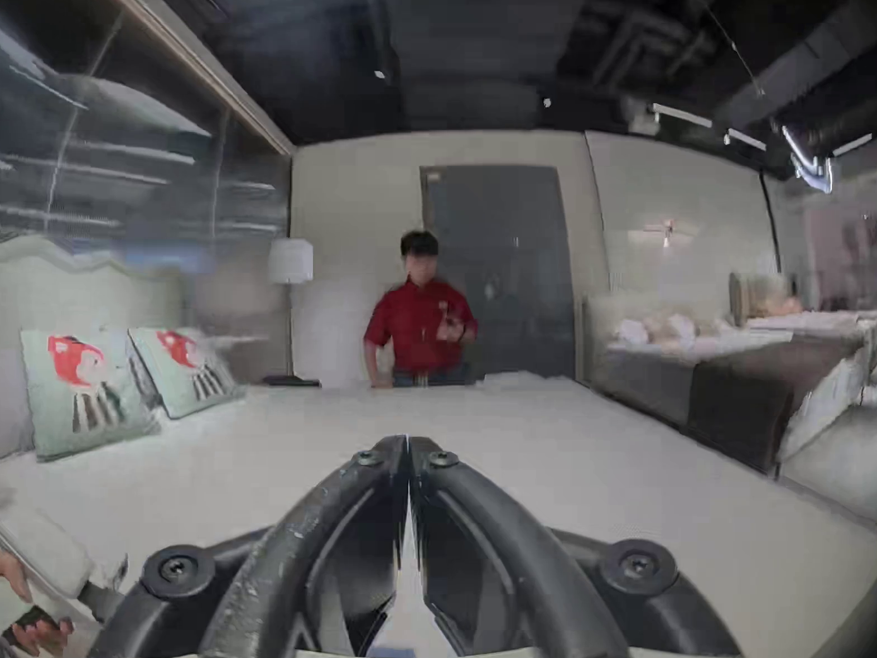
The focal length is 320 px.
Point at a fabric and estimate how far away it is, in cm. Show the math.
Pixel: (409, 316)
Endpoints: (388, 292), (458, 363)
Apparent size = √((458 − 388)² + (363 − 292)²) = 100 px
Physical size ≈ 53.5 cm
Depth = focal length × physical size / apparent size = 320 × 53.5 / 100 = 171.2 cm
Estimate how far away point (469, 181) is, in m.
2.99
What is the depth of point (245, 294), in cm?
224.7
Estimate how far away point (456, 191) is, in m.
3.00
